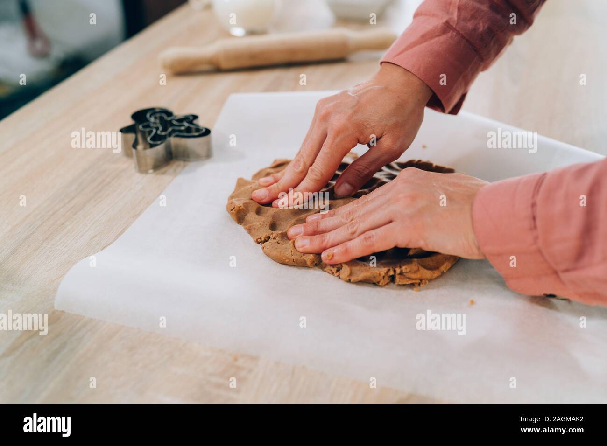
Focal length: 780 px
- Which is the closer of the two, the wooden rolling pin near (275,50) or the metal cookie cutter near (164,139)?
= metal cookie cutter
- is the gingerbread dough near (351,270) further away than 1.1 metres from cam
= no
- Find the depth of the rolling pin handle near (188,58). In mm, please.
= 1148
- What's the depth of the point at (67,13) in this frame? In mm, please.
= 1313
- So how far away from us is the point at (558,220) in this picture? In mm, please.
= 663
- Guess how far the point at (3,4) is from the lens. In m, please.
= 1.164
